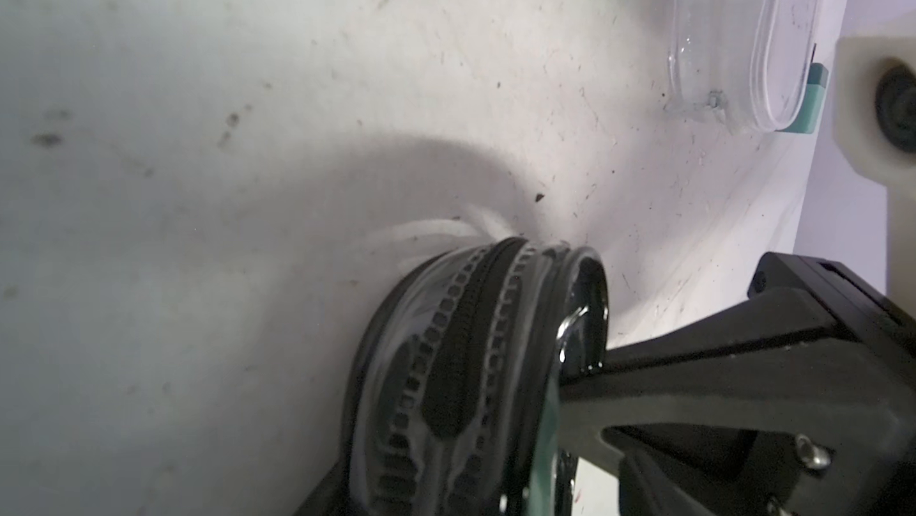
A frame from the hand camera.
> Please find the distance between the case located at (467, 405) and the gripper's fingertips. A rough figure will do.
0.03 meters
